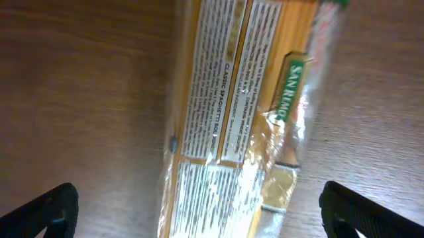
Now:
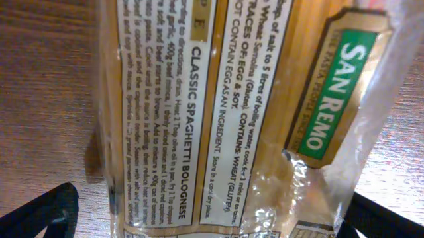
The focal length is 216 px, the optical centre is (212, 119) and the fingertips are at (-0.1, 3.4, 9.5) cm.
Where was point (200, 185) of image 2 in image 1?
[223, 135]
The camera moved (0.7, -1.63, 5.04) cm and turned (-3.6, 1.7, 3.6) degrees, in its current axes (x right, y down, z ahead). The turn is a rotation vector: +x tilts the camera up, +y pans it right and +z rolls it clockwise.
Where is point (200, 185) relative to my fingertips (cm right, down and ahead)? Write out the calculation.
Same point in image 1: (223, 135)
Lens distortion: small
Without the rotation = (223, 135) rotated by (3.6, -1.7, -3.6) degrees = (217, 121)
Disparity in y = 121 - 185 = -64 px
Pixels from centre = 121 - 119 = 2 px
Depth = (focal length × move down - pixels from centre × move ahead) / disparity = (216 × (-1.63) - 2 × 5.04) / (-64) = (-352.08 - 10.08) / (-64) = -362.16 / (-64) = 5.7 cm
Right of the camera = (x - centre x) × depth / focal length = (200 - 212) × 5.7 / 216 = -0.3 cm
Down from the camera = (y - centre y) × depth / focal length = (185 - 119) × 5.7 / 216 = 1.7 cm
From the fingertips = (right, down, depth) - fingertips = (-0.3, 1.7, 5.7) - (-0.1, 3.4, 9.5) = (-0.2, -1.7, -3.8) cm
If I closed now, would that point be between the fingertips? no
